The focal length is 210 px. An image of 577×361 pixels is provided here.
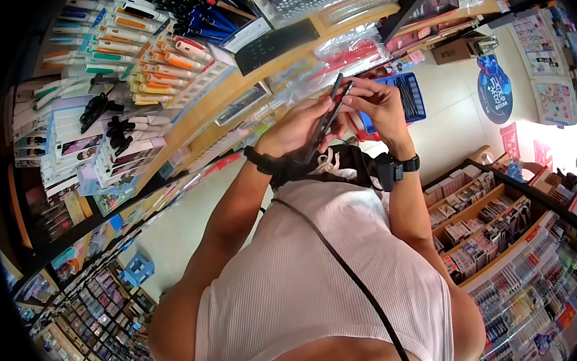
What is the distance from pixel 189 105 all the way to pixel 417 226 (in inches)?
20.83

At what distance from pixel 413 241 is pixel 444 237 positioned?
0.852 meters

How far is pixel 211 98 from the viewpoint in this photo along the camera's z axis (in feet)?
1.289

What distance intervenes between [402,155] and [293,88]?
35.8cm

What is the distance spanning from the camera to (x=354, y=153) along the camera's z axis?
0.566m

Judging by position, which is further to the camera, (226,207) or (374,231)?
(226,207)

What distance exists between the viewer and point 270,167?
368mm

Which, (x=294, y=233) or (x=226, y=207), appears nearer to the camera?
(x=294, y=233)

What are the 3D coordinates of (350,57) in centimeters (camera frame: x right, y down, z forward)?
(16.2, -34.2, 47.5)

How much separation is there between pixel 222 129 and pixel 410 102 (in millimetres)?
853

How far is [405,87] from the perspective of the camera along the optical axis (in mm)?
804

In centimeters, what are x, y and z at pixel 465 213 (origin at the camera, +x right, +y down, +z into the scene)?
(108.0, 20.0, 90.7)

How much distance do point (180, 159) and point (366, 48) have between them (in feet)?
2.199

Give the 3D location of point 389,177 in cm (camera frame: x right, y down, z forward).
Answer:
(17.0, -0.5, 32.0)

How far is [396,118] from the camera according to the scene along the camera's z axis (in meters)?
0.286

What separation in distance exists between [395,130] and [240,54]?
31.5 centimetres

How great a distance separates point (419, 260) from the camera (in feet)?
0.671

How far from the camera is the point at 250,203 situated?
382 millimetres

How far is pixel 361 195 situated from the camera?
0.383 meters

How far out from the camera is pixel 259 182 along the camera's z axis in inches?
14.93
